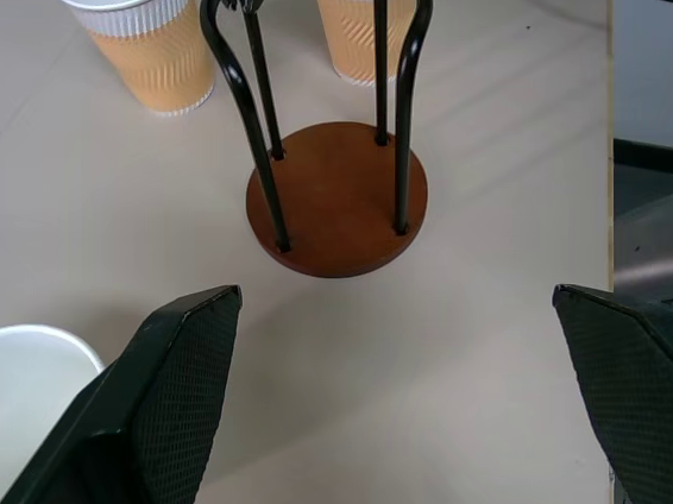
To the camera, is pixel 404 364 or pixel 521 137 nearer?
pixel 404 364

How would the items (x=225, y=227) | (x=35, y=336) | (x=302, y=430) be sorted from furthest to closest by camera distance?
1. (x=225, y=227)
2. (x=302, y=430)
3. (x=35, y=336)

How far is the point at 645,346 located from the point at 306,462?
176mm

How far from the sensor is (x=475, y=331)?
234 mm

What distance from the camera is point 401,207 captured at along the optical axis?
22.7cm

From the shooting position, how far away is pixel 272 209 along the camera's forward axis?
22.0 centimetres

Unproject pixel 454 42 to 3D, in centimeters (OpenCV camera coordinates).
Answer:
(8.4, -14.9, 33.2)

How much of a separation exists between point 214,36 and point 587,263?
0.211 metres

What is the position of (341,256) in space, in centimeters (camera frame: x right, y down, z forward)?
(0.3, 0.3, 25.2)

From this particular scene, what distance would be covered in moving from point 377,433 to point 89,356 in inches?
5.01

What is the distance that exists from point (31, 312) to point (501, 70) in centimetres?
32.6

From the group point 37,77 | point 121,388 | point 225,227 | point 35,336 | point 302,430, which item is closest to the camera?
point 121,388

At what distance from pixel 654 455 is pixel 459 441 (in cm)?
15.4

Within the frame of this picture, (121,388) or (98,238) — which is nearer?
(121,388)

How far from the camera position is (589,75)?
0.306 meters

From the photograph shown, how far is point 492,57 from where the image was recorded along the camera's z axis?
322mm

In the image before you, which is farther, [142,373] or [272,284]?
[272,284]

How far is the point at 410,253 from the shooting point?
25.8 centimetres

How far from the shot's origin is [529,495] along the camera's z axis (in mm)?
199

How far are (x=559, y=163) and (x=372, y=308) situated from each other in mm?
144

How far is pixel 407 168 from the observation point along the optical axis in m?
0.203

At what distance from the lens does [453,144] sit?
29.0 centimetres

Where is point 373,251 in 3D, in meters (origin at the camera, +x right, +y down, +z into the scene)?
(0.020, 0.000, 0.250)
